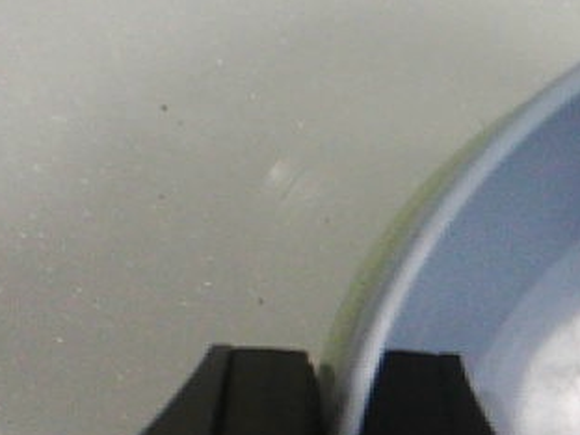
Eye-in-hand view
How far does the spot at pixel (x=517, y=281) lie from the point of view of this shot? Measure in centimeters.
=> 15.8 cm.
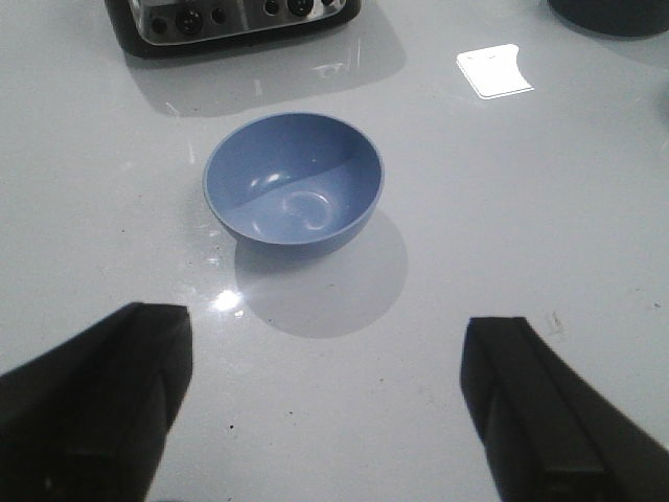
How far does the spot at pixel (x=556, y=428) lie from the point of view of this shot? Measure in centimeters.
=> 7.8 cm.
